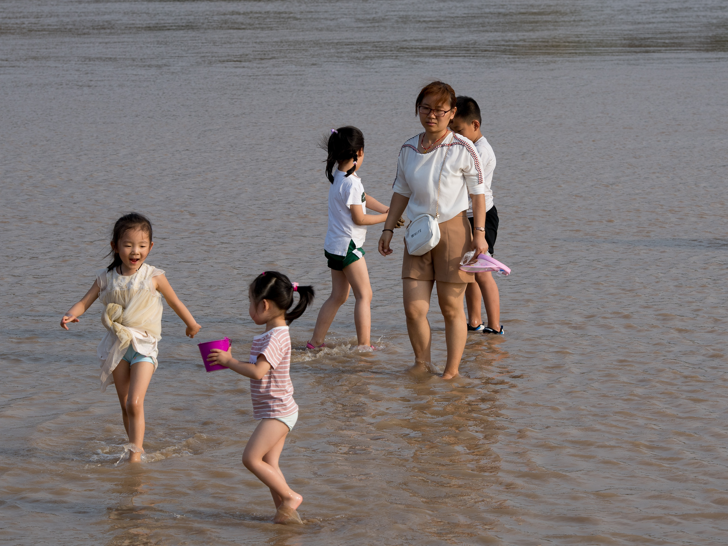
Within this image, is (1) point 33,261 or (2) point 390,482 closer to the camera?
(2) point 390,482

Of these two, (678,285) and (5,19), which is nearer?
(678,285)

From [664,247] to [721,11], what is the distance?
56934 millimetres

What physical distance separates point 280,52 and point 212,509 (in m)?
43.8

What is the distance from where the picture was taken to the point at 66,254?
18038 mm

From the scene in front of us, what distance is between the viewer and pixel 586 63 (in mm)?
48956

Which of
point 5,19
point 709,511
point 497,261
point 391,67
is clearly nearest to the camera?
point 709,511

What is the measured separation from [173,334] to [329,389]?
247 centimetres

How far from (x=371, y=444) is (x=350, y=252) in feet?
8.91

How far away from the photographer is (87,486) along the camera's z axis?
369 inches

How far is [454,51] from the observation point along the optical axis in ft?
172

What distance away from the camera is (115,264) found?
386 inches

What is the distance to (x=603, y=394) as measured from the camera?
11756mm

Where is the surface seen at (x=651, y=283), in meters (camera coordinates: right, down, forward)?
(2.23, 0.08, 16.24)

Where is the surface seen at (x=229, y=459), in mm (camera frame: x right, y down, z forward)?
(-647, 902, 10073)

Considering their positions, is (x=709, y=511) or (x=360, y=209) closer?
(x=709, y=511)

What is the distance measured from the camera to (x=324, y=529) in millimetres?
8570

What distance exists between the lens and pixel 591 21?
7095 centimetres

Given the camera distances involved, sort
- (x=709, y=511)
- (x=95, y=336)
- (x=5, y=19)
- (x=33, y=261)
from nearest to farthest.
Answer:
(x=709, y=511) → (x=95, y=336) → (x=33, y=261) → (x=5, y=19)

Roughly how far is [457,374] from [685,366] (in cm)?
138

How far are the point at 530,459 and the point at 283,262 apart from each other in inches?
307

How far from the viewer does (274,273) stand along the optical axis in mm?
8552

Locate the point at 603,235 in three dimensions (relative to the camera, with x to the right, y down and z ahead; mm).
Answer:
(2220, -348, 19382)
